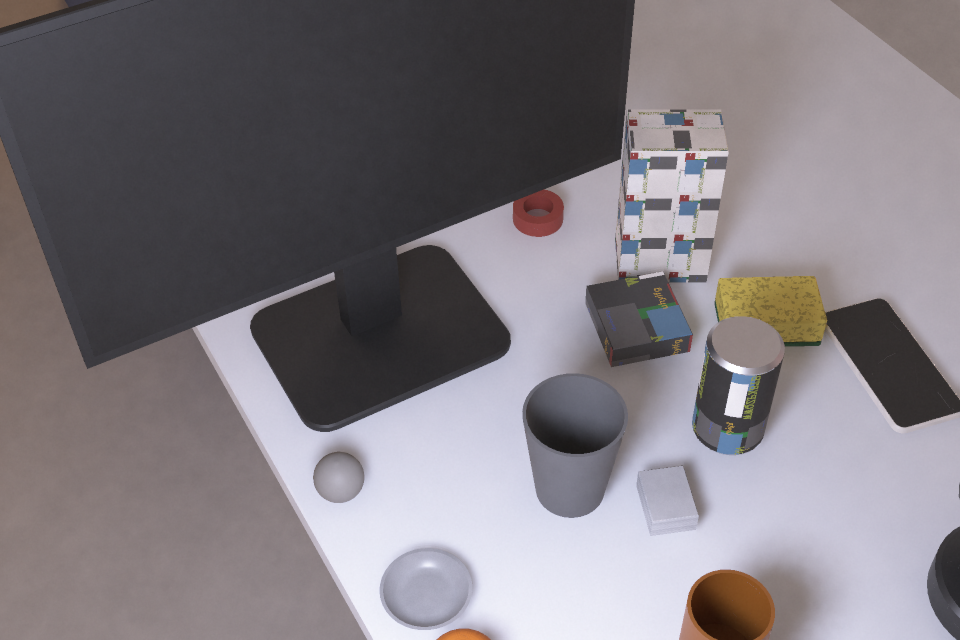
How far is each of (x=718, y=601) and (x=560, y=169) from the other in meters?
0.436

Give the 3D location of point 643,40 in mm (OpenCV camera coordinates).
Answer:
(201, -343, 1591)

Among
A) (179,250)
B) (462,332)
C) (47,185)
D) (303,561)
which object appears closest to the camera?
(47,185)

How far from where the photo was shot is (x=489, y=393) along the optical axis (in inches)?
48.18

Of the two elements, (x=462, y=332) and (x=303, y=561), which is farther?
(x=303, y=561)

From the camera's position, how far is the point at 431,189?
45.85 inches

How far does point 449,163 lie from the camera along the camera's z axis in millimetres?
1154

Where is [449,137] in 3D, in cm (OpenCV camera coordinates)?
(-2.7, -15.9, 113.2)

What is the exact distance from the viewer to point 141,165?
0.987 m

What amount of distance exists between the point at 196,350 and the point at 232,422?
164 mm

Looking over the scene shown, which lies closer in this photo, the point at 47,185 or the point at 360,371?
the point at 47,185

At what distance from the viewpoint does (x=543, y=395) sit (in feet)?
3.608

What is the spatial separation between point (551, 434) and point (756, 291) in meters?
0.270

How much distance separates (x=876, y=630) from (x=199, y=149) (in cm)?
66.5

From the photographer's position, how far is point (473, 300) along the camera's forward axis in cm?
129.0

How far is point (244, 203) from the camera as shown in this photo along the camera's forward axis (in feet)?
3.492

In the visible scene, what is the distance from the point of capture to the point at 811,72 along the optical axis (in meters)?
1.544
